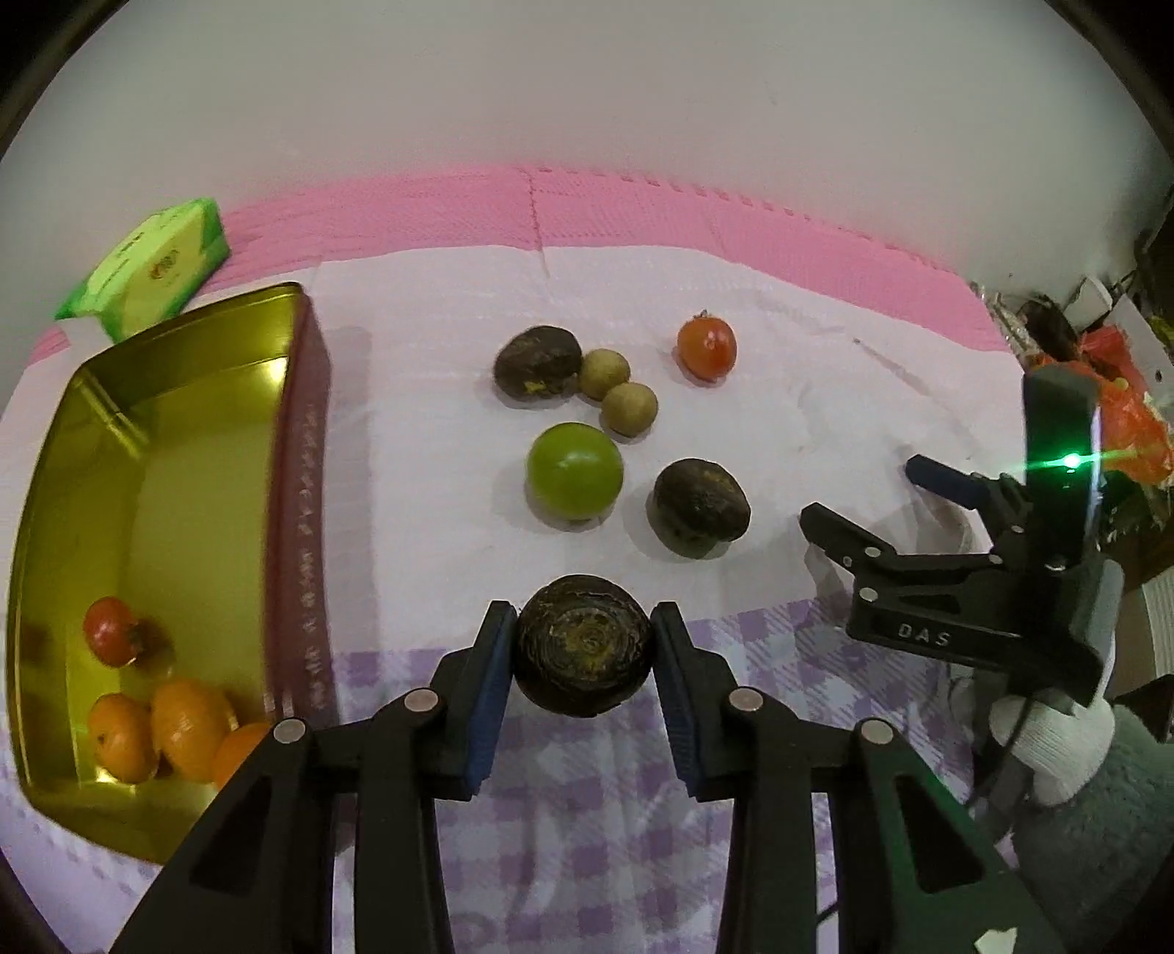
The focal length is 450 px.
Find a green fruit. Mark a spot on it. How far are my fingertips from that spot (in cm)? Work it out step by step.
Where the fingertips would meet: pixel (583, 617), depth ≈ 13.1 cm
Green fruit: pixel (574, 472), depth ≈ 16.0 cm
Ahead = object depth - fingertip depth = 16.0 - 13.1 = 2.9 cm
Right of the fingertips ≈ -0.3 cm
Down from the fingertips ≈ -4.4 cm
Total distance = √(ahead² + right² + down²) = √(2.9² + (-0.3)² + (-4.4)²) = 5.3 cm
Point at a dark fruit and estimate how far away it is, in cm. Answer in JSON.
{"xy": [582, 654], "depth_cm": 10.5}
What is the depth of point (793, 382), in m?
0.245
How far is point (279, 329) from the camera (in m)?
0.179
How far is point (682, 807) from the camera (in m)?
0.137
